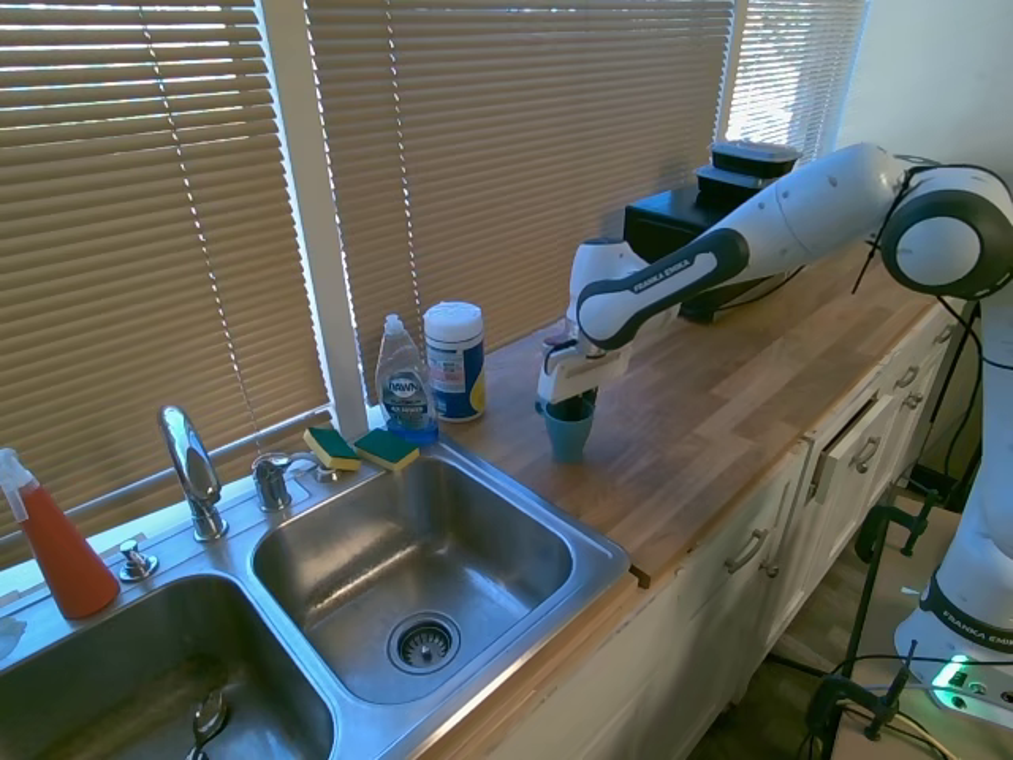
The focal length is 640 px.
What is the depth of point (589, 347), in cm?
101.9
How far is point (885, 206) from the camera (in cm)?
69.0
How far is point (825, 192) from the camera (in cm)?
70.6
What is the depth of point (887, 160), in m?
0.684
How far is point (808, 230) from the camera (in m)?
0.729
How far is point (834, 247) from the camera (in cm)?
74.3
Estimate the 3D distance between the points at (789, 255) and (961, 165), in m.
0.198
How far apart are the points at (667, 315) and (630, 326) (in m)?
0.105
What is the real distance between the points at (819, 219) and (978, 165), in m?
0.178
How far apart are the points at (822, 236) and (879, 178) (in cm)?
8.0
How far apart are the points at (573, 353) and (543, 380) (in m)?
0.065
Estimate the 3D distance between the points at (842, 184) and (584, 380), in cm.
48.7
